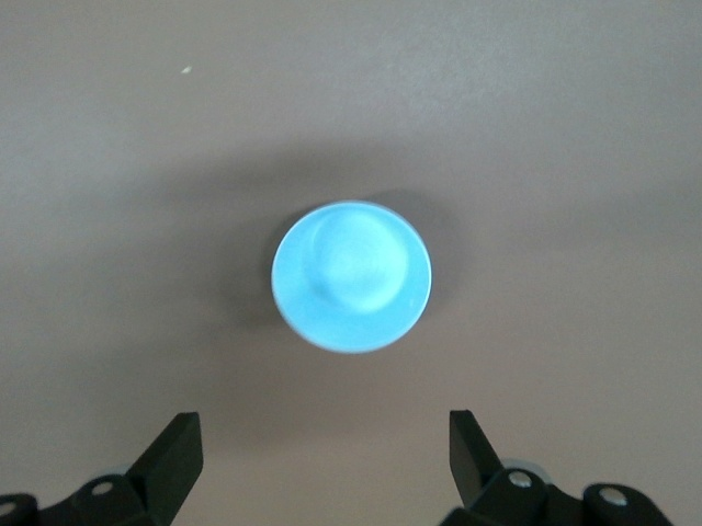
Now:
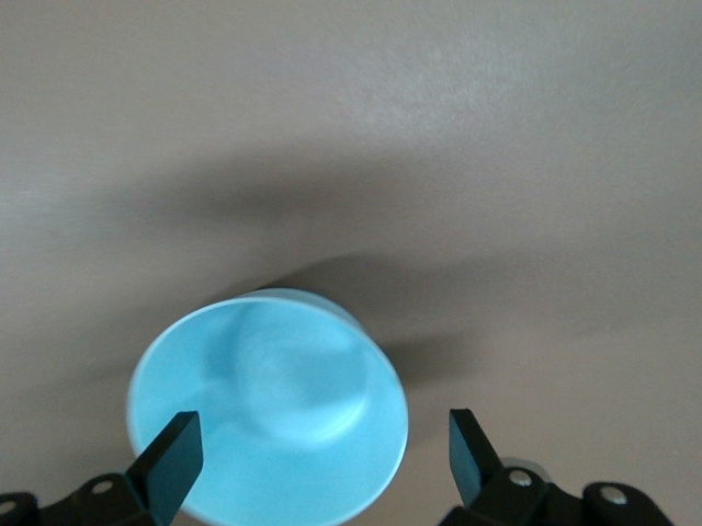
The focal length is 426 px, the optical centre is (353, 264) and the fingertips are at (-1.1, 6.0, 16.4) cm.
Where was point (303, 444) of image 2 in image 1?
[361, 309]
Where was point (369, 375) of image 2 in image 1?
[406, 264]
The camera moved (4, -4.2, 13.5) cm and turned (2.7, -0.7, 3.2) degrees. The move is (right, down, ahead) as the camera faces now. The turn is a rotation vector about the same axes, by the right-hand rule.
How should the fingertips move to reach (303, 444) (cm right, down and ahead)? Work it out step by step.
Same point in image 1: (361, 309)
Lens distortion: small
With the camera's turn undone = (361, 309) rotated by (-2.7, 0.7, -3.2) degrees = (369, 329)
Shift in y = 329 - 444 = -115 px
Pixels from centre = 329 - 264 = 65 px
Depth = (focal length · move down - pixels from centre · move ahead) / shift = (426 · (-4.2) - 65 · 13.5) / (-115) = (-1789.2 - 877.5) / (-115) = -2666.7 / (-115) = 23.2 cm
Right of the camera = (x - centre x) · depth / focal length = (303 - 353) · 23.2 / 426 = -2.7 cm
Down from the camera = (y - centre y) · depth / focal length = (444 - 264) · 23.2 / 426 = 9.8 cm
Offset = (right, down, depth) - fingertips = (-2.7, 9.8, 23.2) - (-1.1, 6.0, 16.4) = (-1.6, 3.8, 6.8) cm
Would closing now pinch that exact spot? no
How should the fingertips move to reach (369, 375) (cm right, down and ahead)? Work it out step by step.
Same point in image 1: (406, 264)
Lens distortion: small
With the camera's turn undone = (406, 264) rotated by (-2.7, 0.7, -3.2) degrees = (412, 281)
Shift in y = 281 - 375 = -94 px
Pixels from centre = 281 - 264 = 17 px
Depth = (focal length · move down - pixels from centre · move ahead) / shift = (426 · (-4.2) - 17 · 13.5) / (-94) = (-1789.2 - 229.5) / (-94) = -2018.7 / (-94) = 21.5 cm
Right of the camera = (x - centre x) · depth / focal length = (369 - 353) · 21.5 / 426 = 0.8 cm
Down from the camera = (y - centre y) · depth / focal length = (375 - 264) · 21.5 / 426 = 5.6 cm
Offset = (right, down, depth) - fingertips = (0.8, 5.6, 21.5) - (-1.1, 6.0, 16.4) = (1.9, -0.4, 5.1) cm
Would closing now pinch that exact spot? no
